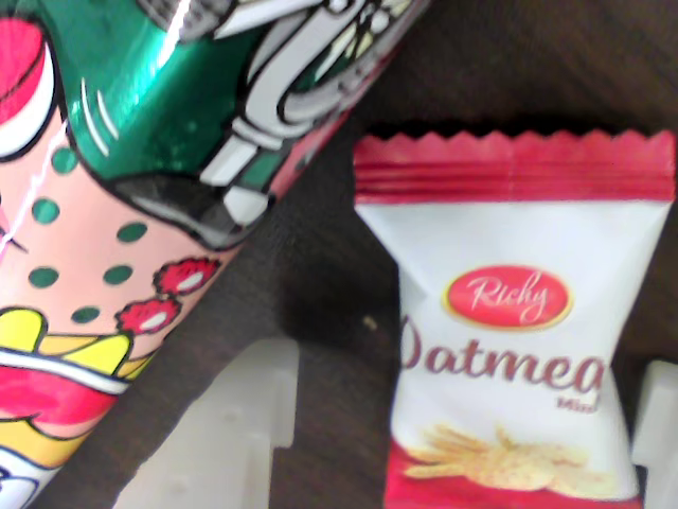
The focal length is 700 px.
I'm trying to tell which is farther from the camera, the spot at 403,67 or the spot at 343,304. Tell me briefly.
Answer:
The spot at 343,304, by depth.
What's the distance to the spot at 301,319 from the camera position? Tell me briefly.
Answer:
That's 5.6 inches.
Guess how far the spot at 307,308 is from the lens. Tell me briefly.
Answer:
Looks like 5.5 inches.
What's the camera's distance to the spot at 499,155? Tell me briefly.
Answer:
I'd estimate 4.2 inches.
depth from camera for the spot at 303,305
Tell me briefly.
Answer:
Depth: 5.5 inches.
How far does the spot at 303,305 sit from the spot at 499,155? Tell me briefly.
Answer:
Approximately 2.1 inches.
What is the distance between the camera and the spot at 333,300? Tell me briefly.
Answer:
Maybe 5.4 inches.
